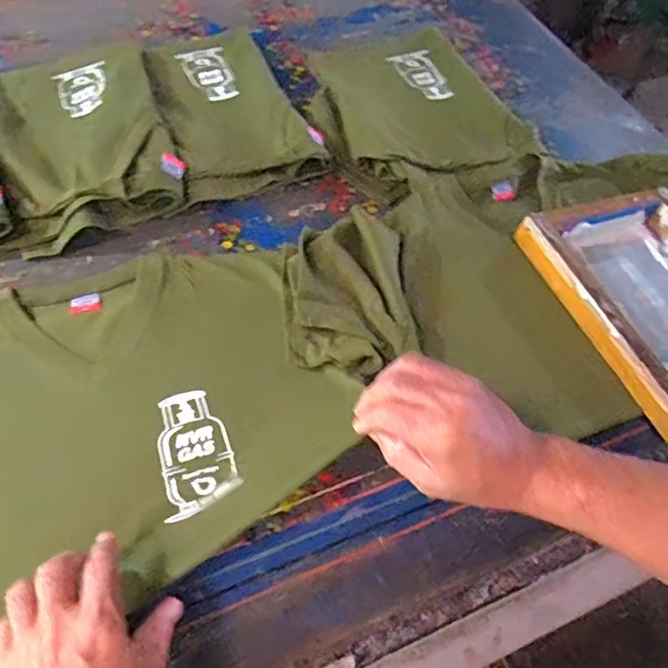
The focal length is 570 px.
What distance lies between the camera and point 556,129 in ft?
3.216

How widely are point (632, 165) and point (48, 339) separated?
832mm

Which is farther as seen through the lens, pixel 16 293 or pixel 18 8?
pixel 18 8

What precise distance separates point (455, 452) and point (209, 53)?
792 mm

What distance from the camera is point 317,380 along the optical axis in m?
0.614

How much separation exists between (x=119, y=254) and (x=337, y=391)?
0.313 metres

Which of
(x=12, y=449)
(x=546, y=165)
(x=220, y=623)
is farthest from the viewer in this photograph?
(x=546, y=165)

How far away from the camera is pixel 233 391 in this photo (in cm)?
61.5

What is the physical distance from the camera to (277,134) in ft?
2.589

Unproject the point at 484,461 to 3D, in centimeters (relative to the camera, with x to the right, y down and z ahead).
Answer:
(10.7, 9.0, 40.6)

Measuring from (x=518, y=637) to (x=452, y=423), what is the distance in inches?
9.37

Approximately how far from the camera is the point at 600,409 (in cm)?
62.2

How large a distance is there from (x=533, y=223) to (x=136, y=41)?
0.704 m

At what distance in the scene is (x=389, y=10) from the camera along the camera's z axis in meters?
1.062

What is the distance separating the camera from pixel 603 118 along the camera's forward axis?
94.8cm

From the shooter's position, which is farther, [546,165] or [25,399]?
[546,165]

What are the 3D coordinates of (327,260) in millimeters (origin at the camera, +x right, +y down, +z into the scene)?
(-8, -85, 665)

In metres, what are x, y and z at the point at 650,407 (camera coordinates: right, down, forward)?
(0.339, 0.078, 0.614)

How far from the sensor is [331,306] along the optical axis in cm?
62.8

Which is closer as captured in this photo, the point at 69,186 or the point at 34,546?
the point at 34,546

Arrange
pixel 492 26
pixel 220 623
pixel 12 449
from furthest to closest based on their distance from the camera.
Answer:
pixel 492 26 > pixel 12 449 > pixel 220 623

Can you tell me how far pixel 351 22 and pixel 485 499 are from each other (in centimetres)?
91.3

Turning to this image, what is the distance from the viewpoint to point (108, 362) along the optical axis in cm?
60.3
